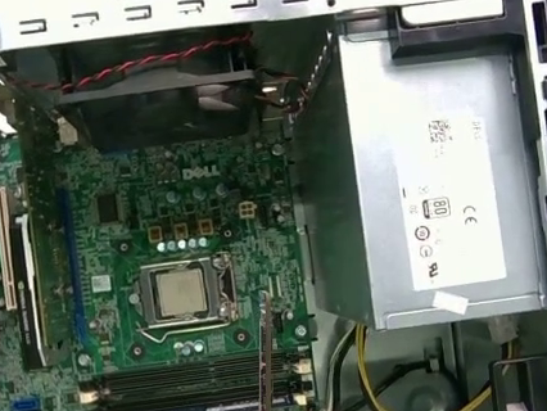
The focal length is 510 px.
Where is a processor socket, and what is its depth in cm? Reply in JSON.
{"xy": [185, 293], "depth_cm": 36.1}
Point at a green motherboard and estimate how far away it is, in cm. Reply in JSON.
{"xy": [120, 272], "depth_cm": 36.6}
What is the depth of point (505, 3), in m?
0.217
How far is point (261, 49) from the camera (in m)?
0.243
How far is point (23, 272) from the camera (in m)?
0.294
